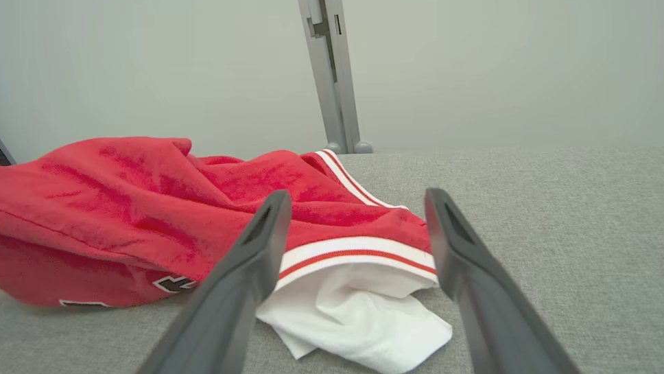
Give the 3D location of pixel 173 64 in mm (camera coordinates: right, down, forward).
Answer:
(-342, -266, 732)

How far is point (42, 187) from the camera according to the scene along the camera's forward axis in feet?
0.777

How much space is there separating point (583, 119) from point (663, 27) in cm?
18.5

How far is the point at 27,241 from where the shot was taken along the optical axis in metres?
0.226

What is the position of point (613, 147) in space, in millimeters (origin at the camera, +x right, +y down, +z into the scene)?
(301, -42, 344)

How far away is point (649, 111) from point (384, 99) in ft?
1.597

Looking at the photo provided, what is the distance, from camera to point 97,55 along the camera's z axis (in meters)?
0.759

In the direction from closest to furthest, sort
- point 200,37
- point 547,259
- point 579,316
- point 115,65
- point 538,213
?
point 579,316 < point 547,259 < point 538,213 < point 200,37 < point 115,65

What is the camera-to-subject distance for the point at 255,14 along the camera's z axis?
64.0 cm

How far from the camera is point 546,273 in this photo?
0.724 feet

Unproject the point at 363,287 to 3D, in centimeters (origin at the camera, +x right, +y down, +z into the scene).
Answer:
(1.9, 6.0, 20.5)

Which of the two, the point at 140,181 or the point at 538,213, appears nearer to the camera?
the point at 140,181

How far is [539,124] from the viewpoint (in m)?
0.636

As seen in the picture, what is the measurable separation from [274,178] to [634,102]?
68.8cm

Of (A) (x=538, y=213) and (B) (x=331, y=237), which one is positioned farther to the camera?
(A) (x=538, y=213)

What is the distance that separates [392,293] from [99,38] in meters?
0.854

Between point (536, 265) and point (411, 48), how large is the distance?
0.493m

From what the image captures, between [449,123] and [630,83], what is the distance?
31.8cm

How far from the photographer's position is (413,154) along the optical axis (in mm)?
404

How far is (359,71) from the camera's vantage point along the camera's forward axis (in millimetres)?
655

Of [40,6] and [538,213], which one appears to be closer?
[538,213]

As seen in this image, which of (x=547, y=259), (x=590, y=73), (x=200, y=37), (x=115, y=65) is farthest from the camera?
(x=115, y=65)

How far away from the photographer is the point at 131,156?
25.0 centimetres
